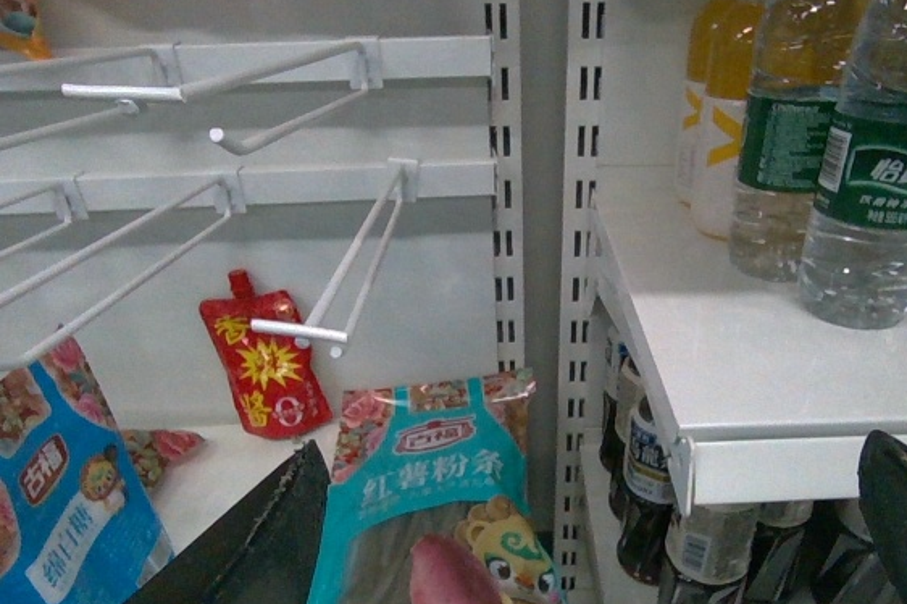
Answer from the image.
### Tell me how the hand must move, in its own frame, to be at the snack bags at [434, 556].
7.6 cm left; 31.3 cm down; 24.9 cm forward

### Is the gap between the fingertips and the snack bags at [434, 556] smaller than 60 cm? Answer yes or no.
yes

